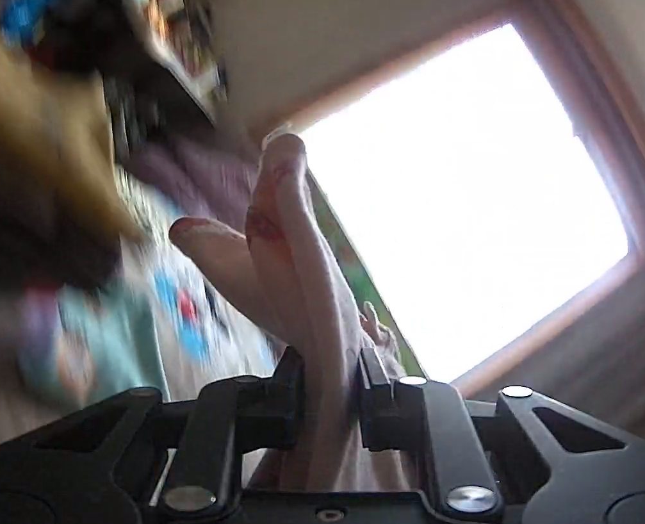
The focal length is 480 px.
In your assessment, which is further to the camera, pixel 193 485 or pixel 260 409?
pixel 260 409

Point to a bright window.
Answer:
(463,195)

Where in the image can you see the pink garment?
(293, 246)

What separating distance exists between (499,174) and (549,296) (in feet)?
2.06

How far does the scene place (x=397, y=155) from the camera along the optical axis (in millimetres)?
2006

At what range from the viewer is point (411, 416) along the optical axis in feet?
0.32

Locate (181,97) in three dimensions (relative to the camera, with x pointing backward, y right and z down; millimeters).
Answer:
(-1860, -589, -679)

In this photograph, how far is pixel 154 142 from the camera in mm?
1638

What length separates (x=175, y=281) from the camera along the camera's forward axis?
0.92m

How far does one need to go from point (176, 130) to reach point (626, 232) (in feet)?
7.09

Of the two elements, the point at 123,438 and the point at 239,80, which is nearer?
the point at 123,438

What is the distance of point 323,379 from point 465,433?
4.7 cm

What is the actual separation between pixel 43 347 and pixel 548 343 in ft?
6.86

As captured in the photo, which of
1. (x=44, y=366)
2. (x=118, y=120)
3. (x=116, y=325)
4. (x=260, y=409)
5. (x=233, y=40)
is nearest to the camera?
(x=260, y=409)

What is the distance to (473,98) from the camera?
2010mm

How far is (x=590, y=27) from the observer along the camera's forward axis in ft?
5.79

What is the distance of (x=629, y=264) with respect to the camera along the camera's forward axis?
2.04 m

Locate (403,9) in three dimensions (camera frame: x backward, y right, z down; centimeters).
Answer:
(-192.0, 35.7, -112.5)

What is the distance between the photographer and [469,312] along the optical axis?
6.825 ft
